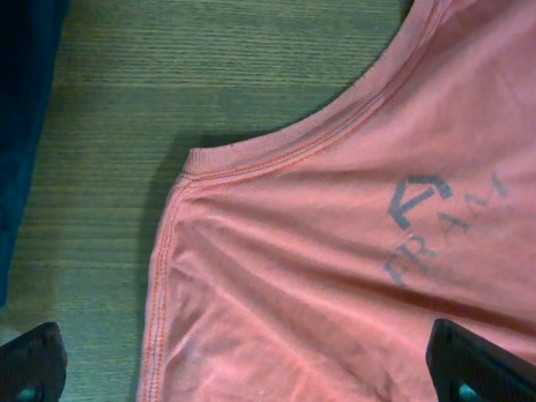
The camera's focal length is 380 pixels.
> How far is the fingertip position from the dark garment near (6,29)?
18 cm
> Are my fingertips within 10 cm of the T-shirt near (416,209)? Write 1 for yes and 0 for no.
0
